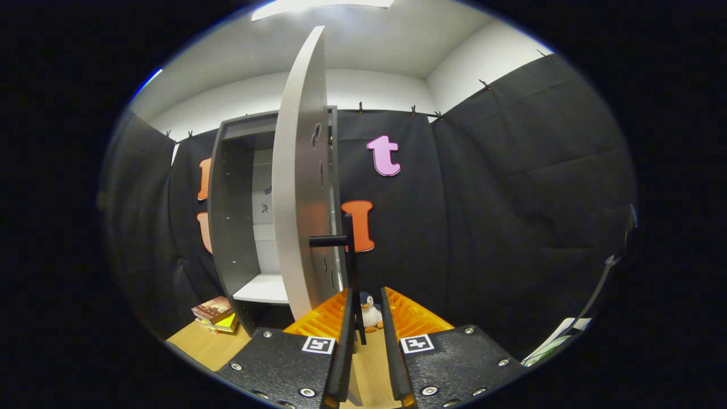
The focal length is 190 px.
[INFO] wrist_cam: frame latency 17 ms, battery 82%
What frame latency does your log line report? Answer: The log reports a frame latency of 17 ms.
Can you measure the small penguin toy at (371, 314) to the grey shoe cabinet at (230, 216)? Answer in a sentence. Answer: They're about 0.69 m apart.
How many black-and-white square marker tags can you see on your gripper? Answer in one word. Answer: Two
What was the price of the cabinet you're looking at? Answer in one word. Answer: Unknown
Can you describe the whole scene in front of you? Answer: A tall grey cabinet stands with its door open in a space hung with black cloth, and coloured letter shapes are fixed to the cloth. A small penguin toy is visible between my gripper's orange-edged fingers, and some books lie on a wooden surface to the left. The ceiling above is white with a bright light.
